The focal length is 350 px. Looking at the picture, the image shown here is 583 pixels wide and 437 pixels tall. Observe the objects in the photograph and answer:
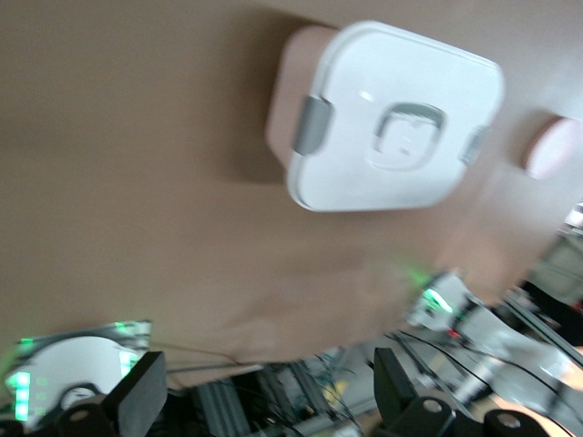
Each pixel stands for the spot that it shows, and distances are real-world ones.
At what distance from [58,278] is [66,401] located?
19.2 cm

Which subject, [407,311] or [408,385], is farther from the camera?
[407,311]

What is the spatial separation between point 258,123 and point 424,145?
9.68 inches

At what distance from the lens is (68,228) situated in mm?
492

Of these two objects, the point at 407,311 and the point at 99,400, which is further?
the point at 407,311

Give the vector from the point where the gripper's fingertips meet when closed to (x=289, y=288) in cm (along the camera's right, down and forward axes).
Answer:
(-0.1, 8.8, 64.0)

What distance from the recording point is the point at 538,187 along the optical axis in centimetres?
112.2

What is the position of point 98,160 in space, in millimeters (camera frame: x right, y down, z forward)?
(-257, -81, 461)

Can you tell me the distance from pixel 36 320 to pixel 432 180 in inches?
25.89

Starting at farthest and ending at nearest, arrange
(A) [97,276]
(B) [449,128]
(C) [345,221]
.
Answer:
(C) [345,221] > (A) [97,276] > (B) [449,128]

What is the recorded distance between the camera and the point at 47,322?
55.9 centimetres

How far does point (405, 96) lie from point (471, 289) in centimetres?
114.7

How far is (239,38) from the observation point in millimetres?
457

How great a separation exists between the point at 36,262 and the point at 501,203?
1151 millimetres

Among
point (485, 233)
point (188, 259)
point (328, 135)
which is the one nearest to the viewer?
point (328, 135)

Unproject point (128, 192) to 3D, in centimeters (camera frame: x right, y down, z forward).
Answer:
(-23.7, -4.3, 50.3)

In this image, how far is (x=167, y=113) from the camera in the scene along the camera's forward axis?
467 mm

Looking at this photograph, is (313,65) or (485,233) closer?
(313,65)

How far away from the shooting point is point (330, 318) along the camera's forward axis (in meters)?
0.96

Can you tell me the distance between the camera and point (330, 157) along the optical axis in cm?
43.0

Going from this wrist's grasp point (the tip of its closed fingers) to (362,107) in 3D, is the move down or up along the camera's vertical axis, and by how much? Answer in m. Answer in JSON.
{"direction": "up", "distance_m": 0.195}

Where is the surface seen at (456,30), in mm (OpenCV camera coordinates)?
(285, -336, 612)

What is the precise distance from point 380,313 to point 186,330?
0.62 meters

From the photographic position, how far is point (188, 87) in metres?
0.46

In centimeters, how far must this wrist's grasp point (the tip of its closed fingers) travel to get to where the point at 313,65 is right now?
32.0

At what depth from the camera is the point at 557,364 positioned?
97.3cm

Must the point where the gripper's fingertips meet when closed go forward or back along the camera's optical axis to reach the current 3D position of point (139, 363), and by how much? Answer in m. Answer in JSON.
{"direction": "back", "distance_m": 0.027}
